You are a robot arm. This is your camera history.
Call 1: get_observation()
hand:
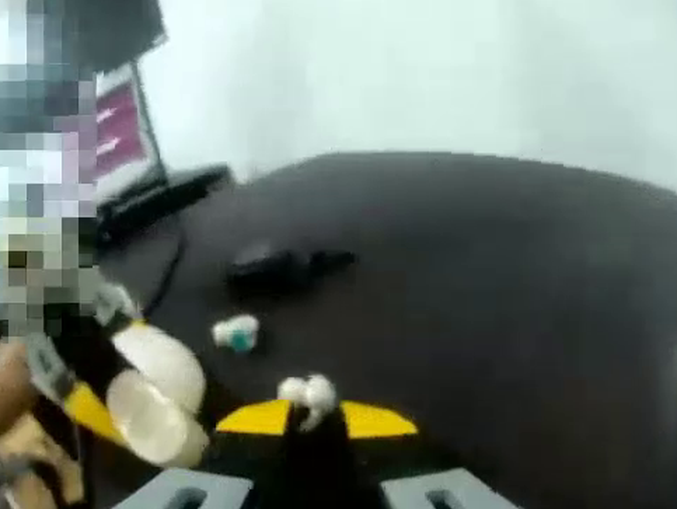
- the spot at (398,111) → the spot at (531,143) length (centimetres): 32
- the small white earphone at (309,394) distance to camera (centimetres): 11
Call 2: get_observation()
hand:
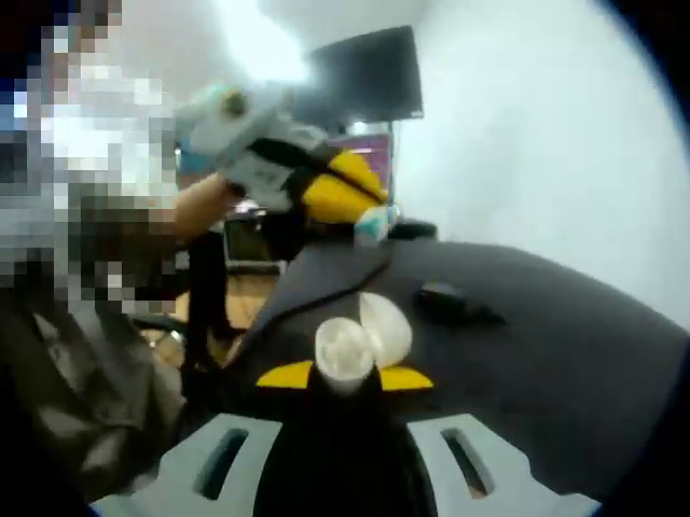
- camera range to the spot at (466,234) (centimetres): 102
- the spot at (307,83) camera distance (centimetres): 67
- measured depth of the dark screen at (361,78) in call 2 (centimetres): 57
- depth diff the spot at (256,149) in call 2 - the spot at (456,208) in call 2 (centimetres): -91
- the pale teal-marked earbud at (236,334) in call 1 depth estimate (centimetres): 16
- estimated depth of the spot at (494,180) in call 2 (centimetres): 75
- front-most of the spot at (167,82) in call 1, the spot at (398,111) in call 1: spot at (398,111) in call 1
